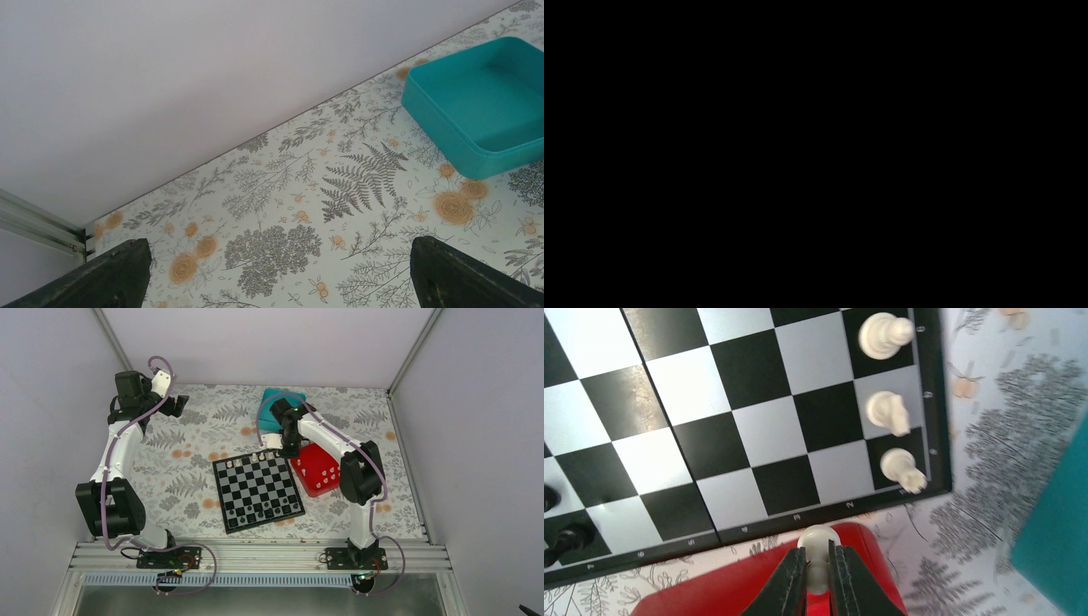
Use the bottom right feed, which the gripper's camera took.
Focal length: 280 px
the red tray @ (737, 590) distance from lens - 16.0 centimeters.
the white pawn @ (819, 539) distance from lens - 9.6 centimeters.
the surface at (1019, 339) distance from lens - 15.1 centimeters.
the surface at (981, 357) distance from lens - 15.3 centimeters.
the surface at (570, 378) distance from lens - 13.0 centimeters.
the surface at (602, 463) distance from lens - 14.5 centimeters.
